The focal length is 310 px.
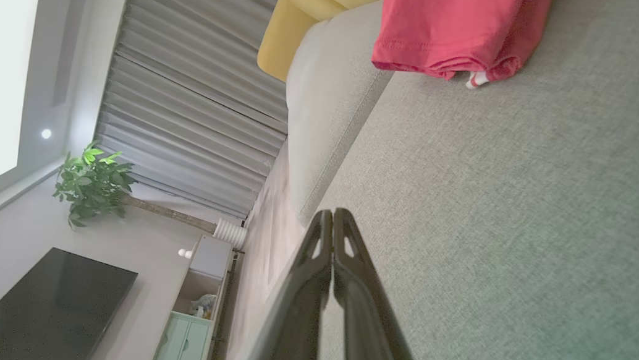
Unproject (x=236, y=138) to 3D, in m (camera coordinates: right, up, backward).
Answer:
(-0.993, 0.490, -3.716)

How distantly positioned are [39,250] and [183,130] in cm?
177.8

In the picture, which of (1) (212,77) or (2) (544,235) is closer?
(2) (544,235)

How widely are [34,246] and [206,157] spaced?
1818mm

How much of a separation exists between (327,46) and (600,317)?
3.598 feet

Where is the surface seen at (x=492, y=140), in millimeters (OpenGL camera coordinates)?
(102, 24, -177)

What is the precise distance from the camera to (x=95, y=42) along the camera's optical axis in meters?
3.157

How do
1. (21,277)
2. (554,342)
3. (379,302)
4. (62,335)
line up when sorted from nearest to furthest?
1. (379,302)
2. (554,342)
3. (62,335)
4. (21,277)

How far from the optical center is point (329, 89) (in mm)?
739

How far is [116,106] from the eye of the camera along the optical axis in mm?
3456

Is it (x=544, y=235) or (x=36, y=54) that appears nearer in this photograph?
(x=544, y=235)

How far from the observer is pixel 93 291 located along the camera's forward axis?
230.8 cm

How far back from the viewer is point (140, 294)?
252.1 centimetres

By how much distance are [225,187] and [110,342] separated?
84.33 inches

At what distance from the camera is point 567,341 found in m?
0.107

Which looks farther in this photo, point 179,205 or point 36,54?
point 179,205

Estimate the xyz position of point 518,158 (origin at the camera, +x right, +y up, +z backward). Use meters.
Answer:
(0.105, 0.011, -0.157)

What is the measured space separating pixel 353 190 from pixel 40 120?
3822 mm

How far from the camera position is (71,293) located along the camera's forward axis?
221.8cm

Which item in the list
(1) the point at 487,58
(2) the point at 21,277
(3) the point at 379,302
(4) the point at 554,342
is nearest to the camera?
(3) the point at 379,302

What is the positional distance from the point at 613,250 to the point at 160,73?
12.804 feet

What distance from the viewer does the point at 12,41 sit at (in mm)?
2340

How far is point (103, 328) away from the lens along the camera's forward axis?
2.109m
